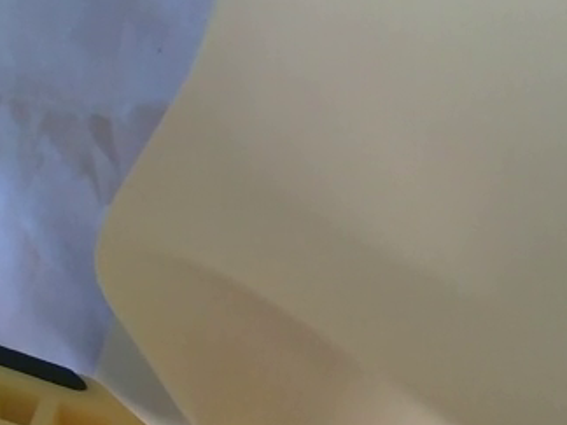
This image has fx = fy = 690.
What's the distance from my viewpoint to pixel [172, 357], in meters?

Approx. 0.147 m.

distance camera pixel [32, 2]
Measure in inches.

Approx. 6.8 in.

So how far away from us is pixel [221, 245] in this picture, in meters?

Approx. 0.135 m.

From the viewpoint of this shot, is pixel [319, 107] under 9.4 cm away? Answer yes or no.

No.

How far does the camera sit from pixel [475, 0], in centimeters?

Approx. 9.9 cm.

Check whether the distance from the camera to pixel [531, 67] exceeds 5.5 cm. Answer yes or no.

Yes.

